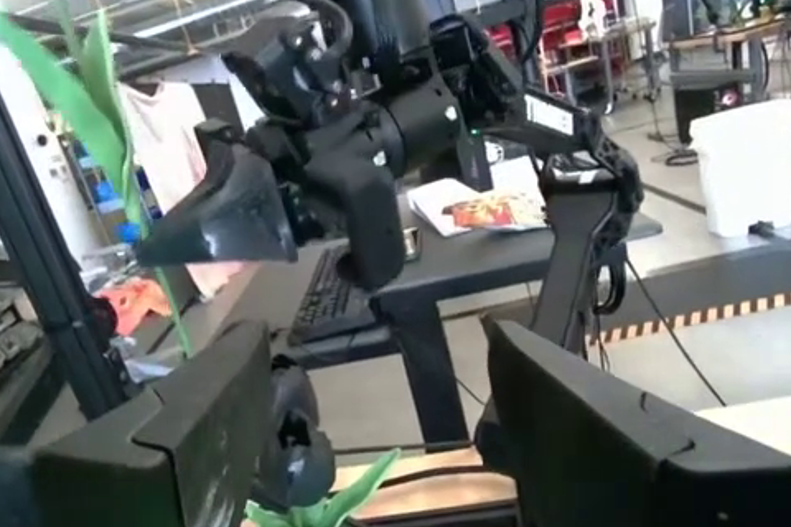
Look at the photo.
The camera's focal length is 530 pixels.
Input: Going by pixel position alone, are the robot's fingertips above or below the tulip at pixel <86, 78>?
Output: below
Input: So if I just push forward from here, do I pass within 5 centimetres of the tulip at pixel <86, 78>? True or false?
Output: false
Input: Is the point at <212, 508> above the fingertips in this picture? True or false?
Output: false
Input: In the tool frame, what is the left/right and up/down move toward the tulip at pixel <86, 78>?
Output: 10.7 centimetres to the left, 4.8 centimetres up
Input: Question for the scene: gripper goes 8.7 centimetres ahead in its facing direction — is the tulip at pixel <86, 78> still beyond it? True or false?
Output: true
